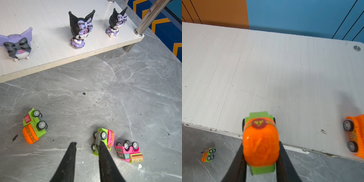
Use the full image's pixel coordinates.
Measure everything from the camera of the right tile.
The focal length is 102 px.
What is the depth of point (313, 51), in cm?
19.5
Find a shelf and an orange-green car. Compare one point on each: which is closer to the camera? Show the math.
Shelf: at (229, 63), depth: about 18.5 cm
Orange-green car: at (260, 138), depth: about 6.8 cm
Comparison: 6.8 < 18.5
Closer: orange-green car
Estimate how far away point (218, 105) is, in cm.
14.9
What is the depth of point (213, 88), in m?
0.162
